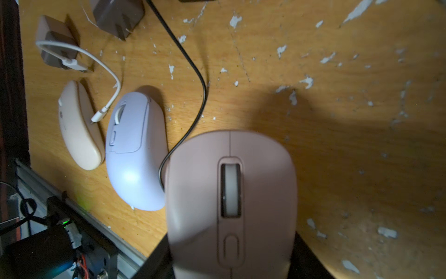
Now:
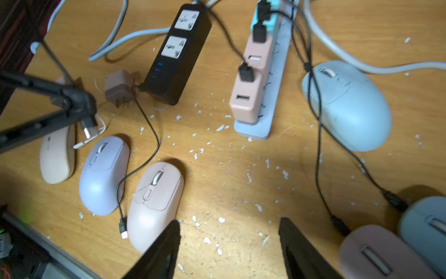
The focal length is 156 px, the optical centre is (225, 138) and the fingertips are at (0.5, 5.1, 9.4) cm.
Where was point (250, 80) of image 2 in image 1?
out of view
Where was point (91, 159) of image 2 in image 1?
[110, 136]
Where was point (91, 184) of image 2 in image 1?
[122, 172]
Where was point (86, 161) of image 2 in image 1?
[107, 140]
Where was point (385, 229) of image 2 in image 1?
out of view
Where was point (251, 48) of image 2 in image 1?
out of view
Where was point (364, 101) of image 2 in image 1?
out of view
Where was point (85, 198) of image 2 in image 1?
[122, 193]
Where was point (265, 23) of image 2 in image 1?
out of view
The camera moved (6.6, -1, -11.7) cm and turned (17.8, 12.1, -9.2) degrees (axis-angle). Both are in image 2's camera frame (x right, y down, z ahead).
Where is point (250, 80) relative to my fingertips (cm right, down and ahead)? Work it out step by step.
Match in image 1: out of view, so can't triangulate
Depth ≈ 14.9 cm
Right of the camera ≈ 2.4 cm
Down from the camera ≈ -5.1 cm
Offset = (right, down, depth) - fingertips = (2.4, -5.1, 14.9) - (0.5, 5.1, 9.4) = (1.9, -10.2, 5.5) cm
Between the fingers? no
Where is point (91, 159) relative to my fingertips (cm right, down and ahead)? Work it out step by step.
Match in image 1: (110, 136)
Lens distortion: small
Without the rotation = (110, 136) rotated by (-17.8, -12.1, 9.2) degrees = (42, 164)
Shift in x = 42 - 91 = -49 px
Pixels from centre = 42 - 225 = -183 px
Depth = (focal length · move right - pixels from centre · move ahead) / shift = (156 · 6.6 - (-183) · (-11.7)) / (-49) = (1029.6 - 2141.1) / (-49) = -1111.5 / (-49) = 22.7 cm
Right of the camera ≈ -19.5 cm
Down from the camera ≈ 2.9 cm
Offset = (right, down, depth) - fingertips = (-19.5, 2.9, 22.7) - (0.5, 5.1, 9.4) = (-20.0, -2.2, 13.3) cm
Between the fingers? no
